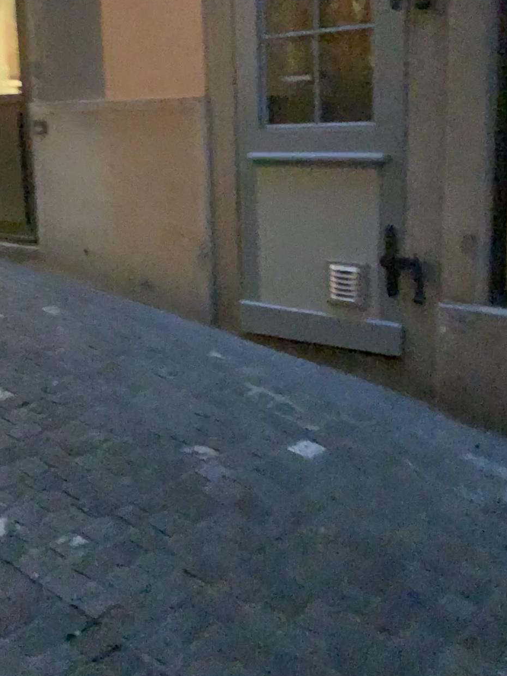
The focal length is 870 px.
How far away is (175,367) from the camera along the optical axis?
378 cm

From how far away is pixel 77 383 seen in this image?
356 centimetres

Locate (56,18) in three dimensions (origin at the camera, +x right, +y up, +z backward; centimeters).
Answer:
(-107, 173, -459)

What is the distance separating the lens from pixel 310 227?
3777 millimetres

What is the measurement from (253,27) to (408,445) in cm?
195

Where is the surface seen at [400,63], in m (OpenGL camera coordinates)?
(0.58, 1.08, -3.34)

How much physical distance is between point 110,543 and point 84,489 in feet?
1.05

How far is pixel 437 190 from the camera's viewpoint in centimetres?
336

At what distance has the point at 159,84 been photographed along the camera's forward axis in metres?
4.20

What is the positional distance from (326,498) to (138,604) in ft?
2.58

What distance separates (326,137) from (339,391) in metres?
1.07

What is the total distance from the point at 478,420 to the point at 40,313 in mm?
2174

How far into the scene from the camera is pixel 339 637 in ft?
7.18

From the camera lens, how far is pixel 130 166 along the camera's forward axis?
4408 mm

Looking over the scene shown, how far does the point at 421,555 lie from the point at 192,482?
2.53 ft

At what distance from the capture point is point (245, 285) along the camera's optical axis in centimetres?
410

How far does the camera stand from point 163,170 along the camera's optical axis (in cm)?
426

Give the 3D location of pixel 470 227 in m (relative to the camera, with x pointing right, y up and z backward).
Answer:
(0.84, 0.42, -3.32)
